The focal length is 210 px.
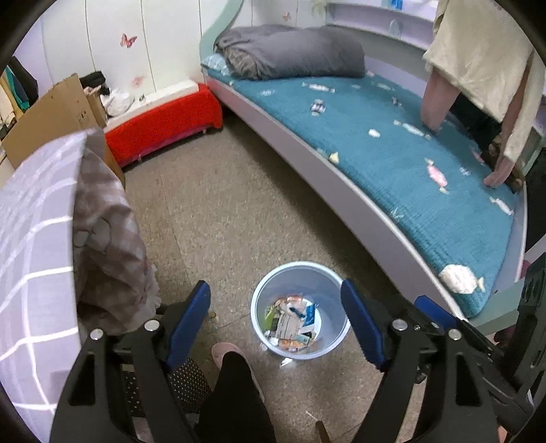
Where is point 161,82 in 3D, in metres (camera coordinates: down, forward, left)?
(-1.066, 1.093, 0.833)

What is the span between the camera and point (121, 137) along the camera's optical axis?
37.37 inches

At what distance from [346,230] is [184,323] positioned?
2.950ft

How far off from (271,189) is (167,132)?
0.814m

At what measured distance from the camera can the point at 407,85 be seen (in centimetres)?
103.0

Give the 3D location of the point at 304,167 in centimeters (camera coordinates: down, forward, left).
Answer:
(-19.7, 66.7, -9.6)

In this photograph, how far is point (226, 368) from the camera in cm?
40.8

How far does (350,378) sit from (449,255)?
0.533 meters

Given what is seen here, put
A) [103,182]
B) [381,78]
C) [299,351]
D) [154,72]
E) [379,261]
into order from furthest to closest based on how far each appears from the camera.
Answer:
[381,78] > [154,72] > [299,351] > [379,261] > [103,182]

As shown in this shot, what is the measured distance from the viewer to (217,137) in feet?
4.376

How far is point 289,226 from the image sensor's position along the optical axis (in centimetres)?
91.8

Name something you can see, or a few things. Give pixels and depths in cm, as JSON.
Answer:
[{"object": "teal quilted bed", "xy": [410, 177], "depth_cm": 47.9}]

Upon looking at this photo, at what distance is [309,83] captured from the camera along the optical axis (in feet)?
3.002

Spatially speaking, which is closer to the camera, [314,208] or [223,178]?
[314,208]

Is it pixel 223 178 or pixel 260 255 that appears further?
pixel 223 178

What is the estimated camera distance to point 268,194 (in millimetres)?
1023

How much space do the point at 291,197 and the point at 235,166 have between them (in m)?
0.392

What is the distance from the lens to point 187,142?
131.5 centimetres
